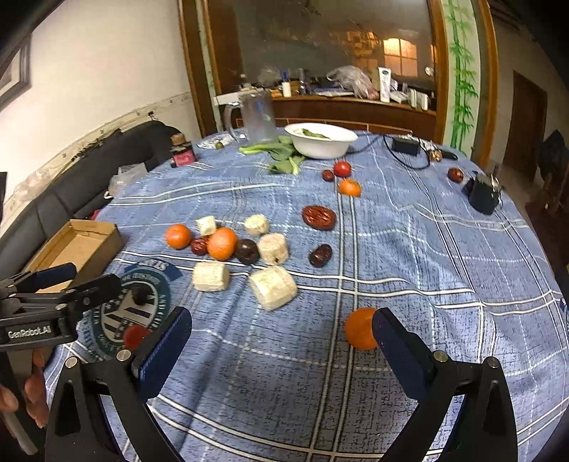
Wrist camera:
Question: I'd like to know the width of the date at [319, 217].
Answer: 2.7 centimeters

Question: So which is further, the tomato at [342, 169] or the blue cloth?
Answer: the tomato

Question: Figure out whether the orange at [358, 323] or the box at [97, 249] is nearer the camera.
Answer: the orange

